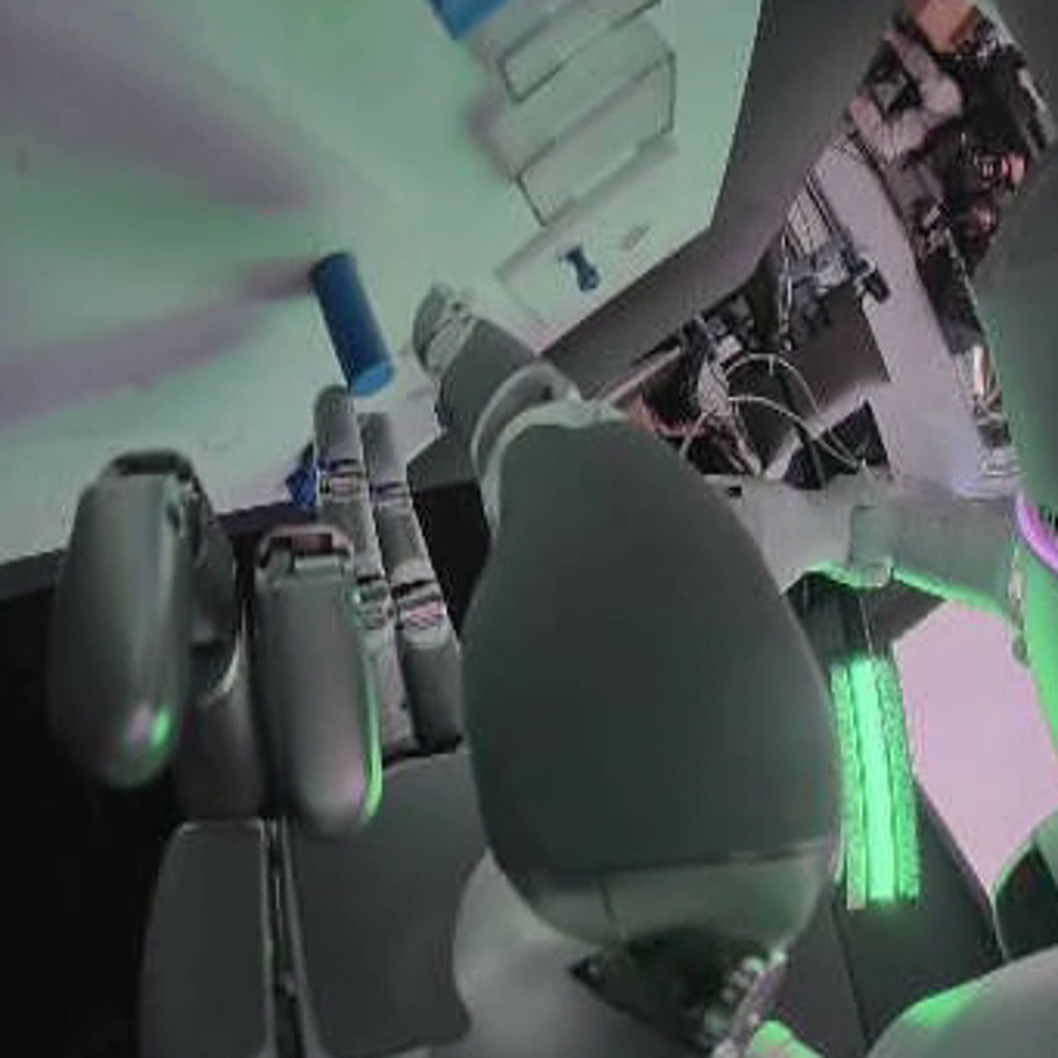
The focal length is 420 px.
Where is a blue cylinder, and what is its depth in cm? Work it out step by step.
Pixel: (352, 327)
Endpoints: (328, 259), (375, 390)
Apparent size = sqrt((375 - 328)^2 + (390 - 259)^2) = 139 px
Real size ≈ 4.2 cm
Distance = focal length * real size / apparent size = 420 * 4.2 / 139 = 12.7 cm
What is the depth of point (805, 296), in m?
1.218
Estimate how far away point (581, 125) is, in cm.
12.1
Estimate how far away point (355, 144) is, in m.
0.102
